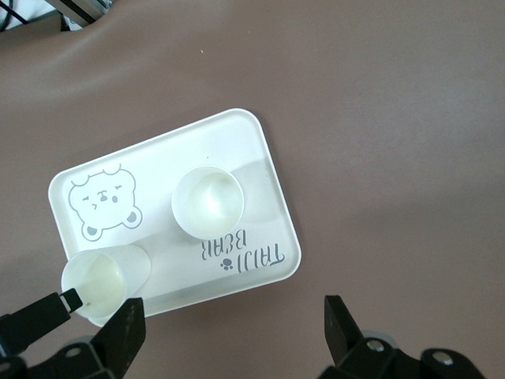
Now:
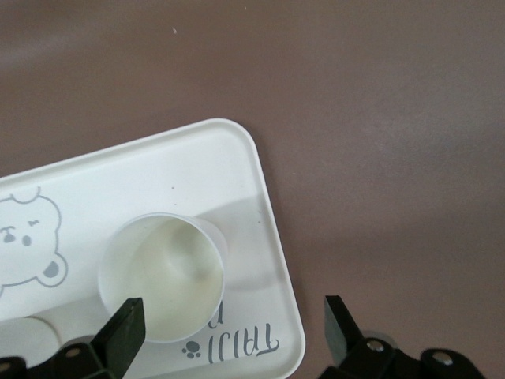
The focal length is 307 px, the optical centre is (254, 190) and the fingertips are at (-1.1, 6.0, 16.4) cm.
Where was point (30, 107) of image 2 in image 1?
[111, 111]
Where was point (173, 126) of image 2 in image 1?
[205, 116]
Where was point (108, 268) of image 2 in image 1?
[177, 200]
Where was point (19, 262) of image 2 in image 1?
[111, 213]
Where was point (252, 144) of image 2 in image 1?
[258, 124]
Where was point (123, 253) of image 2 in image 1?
[183, 192]
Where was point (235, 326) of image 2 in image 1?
[254, 246]
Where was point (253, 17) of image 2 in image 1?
[254, 38]
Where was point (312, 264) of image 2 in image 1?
[303, 203]
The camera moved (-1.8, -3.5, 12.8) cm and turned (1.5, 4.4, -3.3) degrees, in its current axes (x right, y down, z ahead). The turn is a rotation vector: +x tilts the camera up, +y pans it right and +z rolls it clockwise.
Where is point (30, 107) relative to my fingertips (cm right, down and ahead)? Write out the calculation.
In image 1: (111, 111)
Lens distortion: small
With the camera's turn undone = (111, 111) rotated by (-1.5, -4.4, 3.3) degrees = (87, 108)
Disparity in x = 87 - 30 = 57 px
Pixels from centre = 87 - 254 = -167 px
Depth = (focal length * move right - pixels from centre * move ahead) / disparity = (307 * (-1.8) - (-167) * 12.8) / 57 = (-552.6 - (-2137.6)) / 57 = 1585 / 57 = 27.8 cm
Right of the camera ~ -20.6 cm
Down from the camera ~ -7.7 cm
Offset = (right, down, depth) - fingertips = (-20.6, -7.7, 27.8) - (-1.1, 6.0, 16.4) = (-19.5, -13.7, 11.4) cm
Between the fingers? no
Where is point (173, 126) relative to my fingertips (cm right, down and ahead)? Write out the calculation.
In image 1: (205, 116)
Lens distortion: small
With the camera's turn undone = (205, 116) rotated by (-1.5, -4.4, 3.3) degrees = (185, 120)
Disparity in x = 185 - 173 = 12 px
Pixels from centre = 185 - 254 = -69 px
Depth = (focal length * move right - pixels from centre * move ahead) / disparity = (307 * (-1.8) - (-69) * 12.8) / 12 = (-552.6 - (-883.2)) / 12 = 330.6 / 12 = 27.6 cm
Right of the camera = (x - centre x) * depth / focal length = (173 - 254) * 27.6 / 307 = -7.3 cm
Down from the camera = (y - centre y) * depth / focal length = (126 - 190) * 27.6 / 307 = -5.8 cm
Offset = (right, down, depth) - fingertips = (-7.3, -5.8, 27.6) - (-1.1, 6.0, 16.4) = (-6.2, -11.8, 11.2) cm
Between the fingers? no
